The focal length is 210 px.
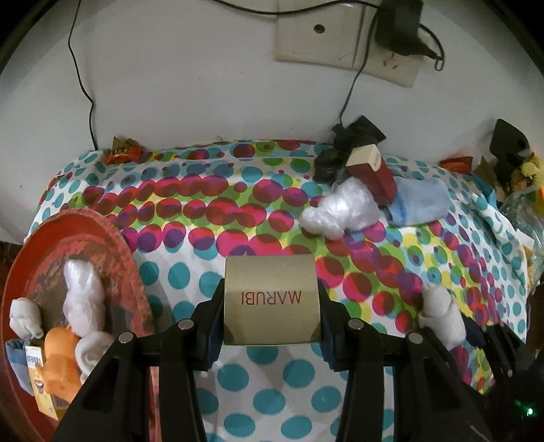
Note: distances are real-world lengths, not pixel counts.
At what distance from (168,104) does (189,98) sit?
0.031 m

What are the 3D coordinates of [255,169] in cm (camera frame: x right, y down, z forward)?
(-1.9, -7.2, 23.9)

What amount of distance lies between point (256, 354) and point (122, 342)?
0.111m

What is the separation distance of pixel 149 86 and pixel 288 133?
19.6 centimetres

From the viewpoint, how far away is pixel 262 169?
0.239 m

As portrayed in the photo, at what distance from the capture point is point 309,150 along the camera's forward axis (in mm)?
257

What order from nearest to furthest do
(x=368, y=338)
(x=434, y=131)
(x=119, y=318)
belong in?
1. (x=368, y=338)
2. (x=119, y=318)
3. (x=434, y=131)

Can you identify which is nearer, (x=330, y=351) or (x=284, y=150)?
(x=330, y=351)

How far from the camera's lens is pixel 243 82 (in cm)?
19.4

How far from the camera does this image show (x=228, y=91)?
203mm

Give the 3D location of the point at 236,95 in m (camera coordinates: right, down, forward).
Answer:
(-0.040, -0.160, 0.208)

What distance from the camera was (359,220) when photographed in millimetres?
182

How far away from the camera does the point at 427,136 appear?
9.17 inches

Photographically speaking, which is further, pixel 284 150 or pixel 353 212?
pixel 284 150

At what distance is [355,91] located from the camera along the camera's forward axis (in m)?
0.196

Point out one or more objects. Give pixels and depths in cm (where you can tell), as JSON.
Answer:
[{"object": "small printed carton", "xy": [35, 370]}, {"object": "gold MARUBI box", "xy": [271, 299], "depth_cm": 9.1}, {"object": "polka-dot cloth", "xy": [203, 238], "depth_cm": 19.2}]

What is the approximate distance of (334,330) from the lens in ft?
0.235

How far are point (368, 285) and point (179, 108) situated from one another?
294mm
